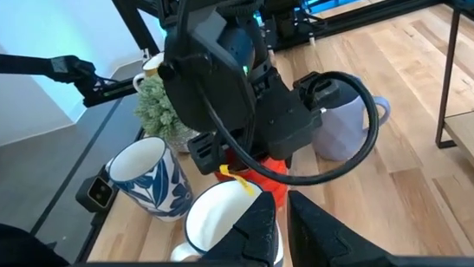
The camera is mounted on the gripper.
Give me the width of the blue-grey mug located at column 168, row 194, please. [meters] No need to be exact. 0.07 m
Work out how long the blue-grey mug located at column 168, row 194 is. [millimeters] 128 mm
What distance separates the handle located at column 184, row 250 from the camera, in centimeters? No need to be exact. 26 cm
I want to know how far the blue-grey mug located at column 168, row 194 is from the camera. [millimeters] 383 mm
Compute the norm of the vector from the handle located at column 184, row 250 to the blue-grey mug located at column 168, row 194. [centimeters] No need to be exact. 14 cm
